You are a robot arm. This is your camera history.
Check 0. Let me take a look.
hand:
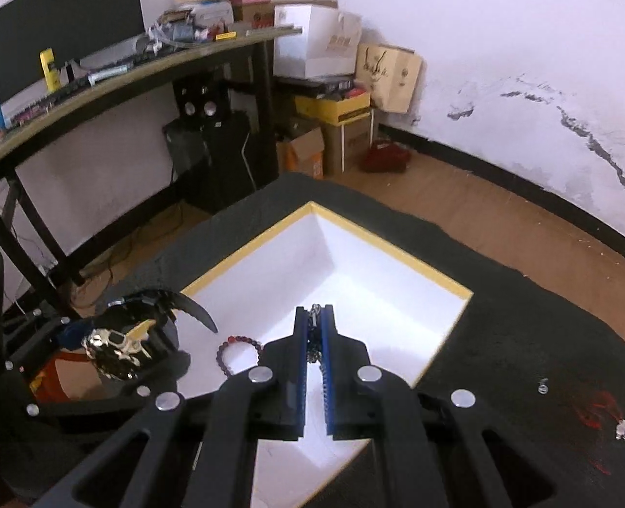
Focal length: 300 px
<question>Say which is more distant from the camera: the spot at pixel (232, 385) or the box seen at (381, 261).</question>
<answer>The box seen at (381, 261).</answer>
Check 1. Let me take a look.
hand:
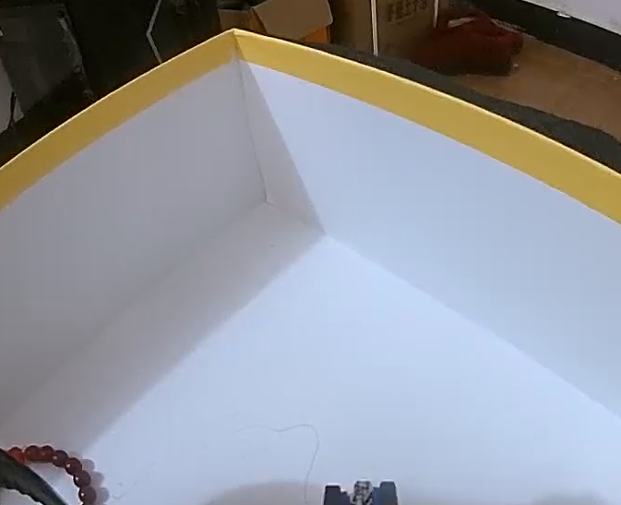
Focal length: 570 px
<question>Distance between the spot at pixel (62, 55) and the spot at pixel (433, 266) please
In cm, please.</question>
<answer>89.6 cm.</answer>
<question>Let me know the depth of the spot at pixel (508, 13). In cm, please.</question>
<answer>143.9 cm.</answer>
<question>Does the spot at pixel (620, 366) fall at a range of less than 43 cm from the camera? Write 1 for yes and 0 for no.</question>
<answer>1</answer>
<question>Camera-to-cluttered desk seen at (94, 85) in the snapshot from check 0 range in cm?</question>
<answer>46.6 cm.</answer>
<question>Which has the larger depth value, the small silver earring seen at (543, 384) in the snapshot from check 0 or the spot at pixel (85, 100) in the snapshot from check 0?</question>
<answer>The spot at pixel (85, 100) in the snapshot from check 0.</answer>
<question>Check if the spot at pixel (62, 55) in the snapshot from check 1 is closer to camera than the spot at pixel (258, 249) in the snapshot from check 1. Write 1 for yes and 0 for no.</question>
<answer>0</answer>
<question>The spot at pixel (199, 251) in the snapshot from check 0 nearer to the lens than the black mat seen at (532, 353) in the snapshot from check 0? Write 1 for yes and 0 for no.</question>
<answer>0</answer>
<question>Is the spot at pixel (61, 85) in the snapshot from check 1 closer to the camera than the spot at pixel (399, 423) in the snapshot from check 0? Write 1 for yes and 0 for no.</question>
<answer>0</answer>
